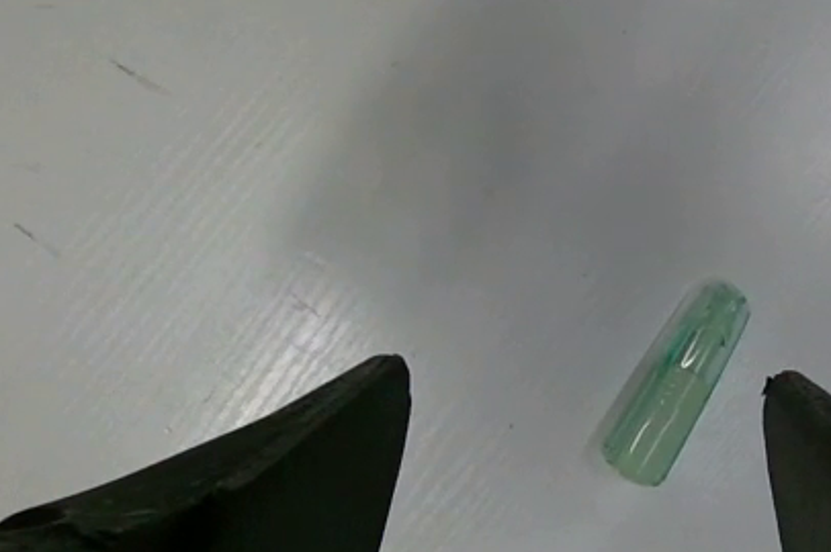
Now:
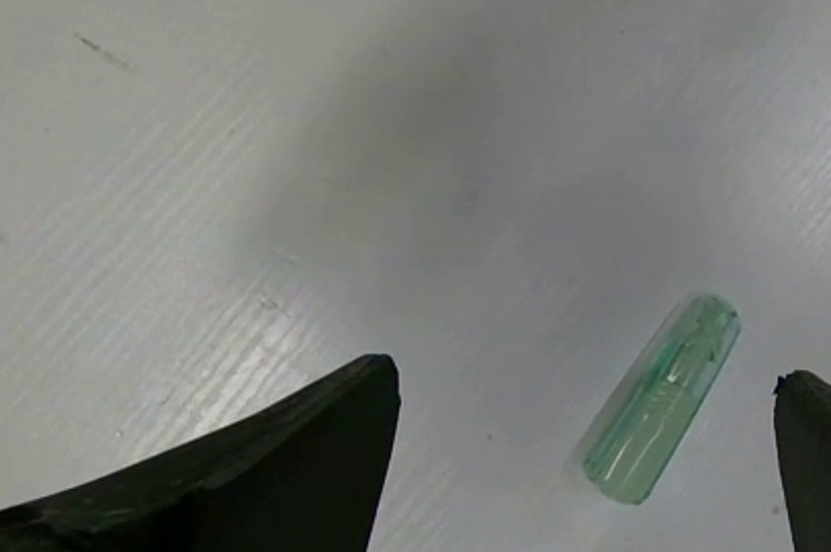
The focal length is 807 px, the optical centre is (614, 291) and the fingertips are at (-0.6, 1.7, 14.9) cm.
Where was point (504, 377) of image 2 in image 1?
[523, 367]
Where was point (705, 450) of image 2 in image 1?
[720, 433]
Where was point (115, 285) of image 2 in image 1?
[157, 292]
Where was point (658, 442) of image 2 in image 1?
[673, 426]
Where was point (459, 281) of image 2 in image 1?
[476, 277]
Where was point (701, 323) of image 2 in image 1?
[711, 310]
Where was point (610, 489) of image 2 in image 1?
[629, 472]
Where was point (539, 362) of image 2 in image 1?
[556, 352]
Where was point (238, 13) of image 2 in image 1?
[260, 32]
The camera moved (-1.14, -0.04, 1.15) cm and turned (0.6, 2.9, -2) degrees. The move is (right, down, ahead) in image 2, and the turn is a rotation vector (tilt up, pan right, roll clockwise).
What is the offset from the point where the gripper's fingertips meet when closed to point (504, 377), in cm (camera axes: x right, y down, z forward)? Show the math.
In image 1: (523, 367)
Lens distortion: small
With the camera's turn undone = (523, 367) rotated by (-0.6, -2.9, 2) degrees = (478, 372)
Disparity in x = 478 - 504 = -26 px
Pixels from centre = 478 - 614 = -136 px
Depth = (focal length * move right - pixels from centre * move ahead) / disparity = (807 * (-1.14) - (-136) * 1.15) / (-26) = (-919.98 - (-156.4)) / (-26) = -763.58 / (-26) = 29.4 cm
Right of the camera = (x - centre x) * depth / focal length = (504 - 614) * 29.4 / 807 = -4.0 cm
Down from the camera = (y - centre y) * depth / focal length = (377 - 291) * 29.4 / 807 = 3.1 cm
Offset = (right, down, depth) - fingertips = (-4.0, 3.1, 29.4) - (-0.6, 1.7, 14.9) = (-3.4, 1.4, 14.5) cm
Between the fingers? no
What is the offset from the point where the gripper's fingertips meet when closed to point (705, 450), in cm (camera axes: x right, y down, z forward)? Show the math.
In image 1: (720, 433)
Lens distortion: small
With the camera's turn undone = (720, 433) rotated by (-0.6, -2.9, 2) degrees = (674, 444)
Disparity in x = 674 - 705 = -31 px
Pixels from centre = 674 - 614 = 60 px
Depth = (focal length * move right - pixels from centre * move ahead) / disparity = (807 * (-1.14) - 60 * 1.15) / (-31) = (-919.98 - 69) / (-31) = -988.98 / (-31) = 31.9 cm
Right of the camera = (x - centre x) * depth / focal length = (705 - 614) * 31.9 / 807 = 3.6 cm
Down from the camera = (y - centre y) * depth / focal length = (450 - 291) * 31.9 / 807 = 6.3 cm
Offset = (right, down, depth) - fingertips = (3.6, 6.3, 31.9) - (-0.6, 1.7, 14.9) = (4.2, 4.6, 17.0) cm
Between the fingers? no
